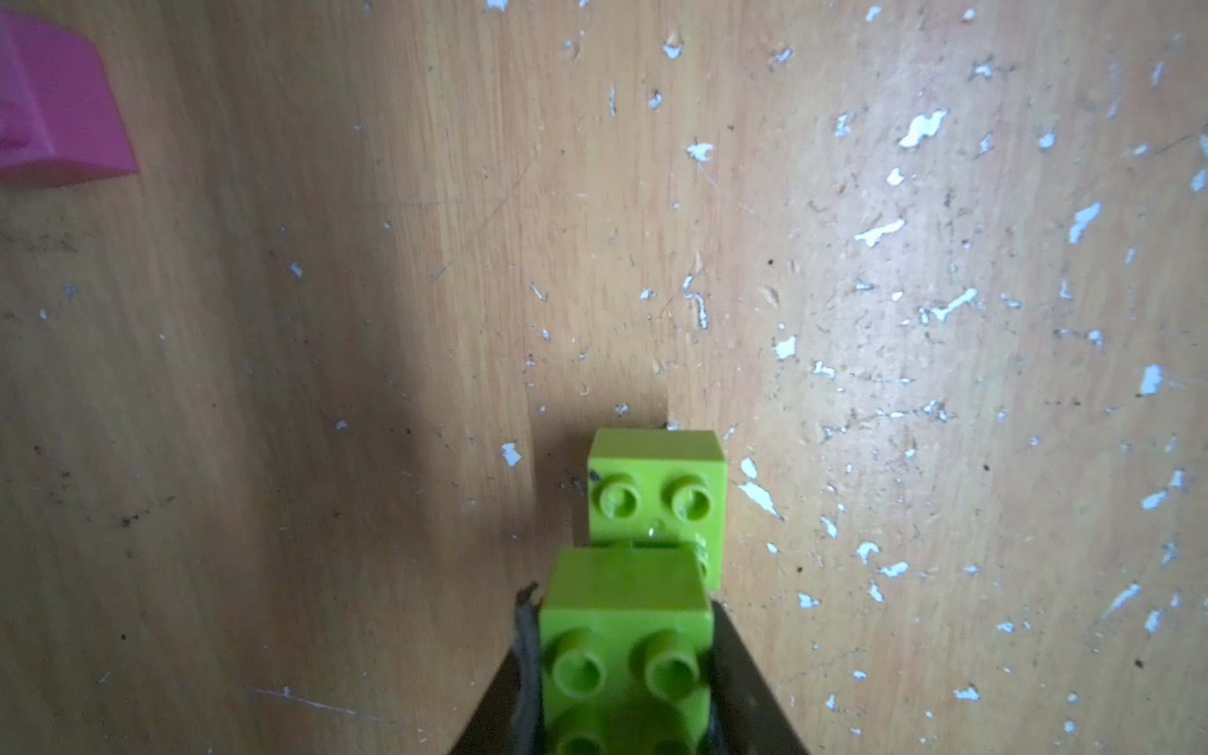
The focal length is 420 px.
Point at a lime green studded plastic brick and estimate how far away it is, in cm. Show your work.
Position in the image: (626, 615)
Edge pixels: (542, 649), (710, 649)
Size in the image = 710 - 542 = 168 px
Actual size ≈ 2.9 cm
Depth = focal length × actual size / size in the image = 420 × 2.9 / 168 = 7.2 cm
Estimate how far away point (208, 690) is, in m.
0.169
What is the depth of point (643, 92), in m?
0.110
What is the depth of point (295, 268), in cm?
12.6
